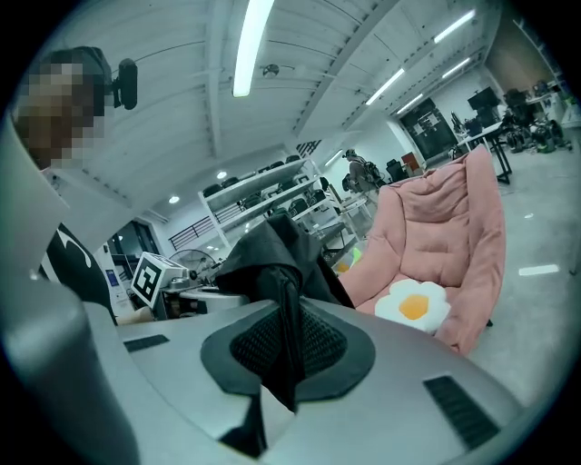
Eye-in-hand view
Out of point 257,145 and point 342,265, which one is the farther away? Point 257,145 lies farther out.
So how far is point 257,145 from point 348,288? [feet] Looks like 10.5 ft.
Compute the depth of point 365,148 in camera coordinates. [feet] I'd say 13.9 ft.
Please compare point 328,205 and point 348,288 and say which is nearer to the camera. The nearer one is point 348,288.
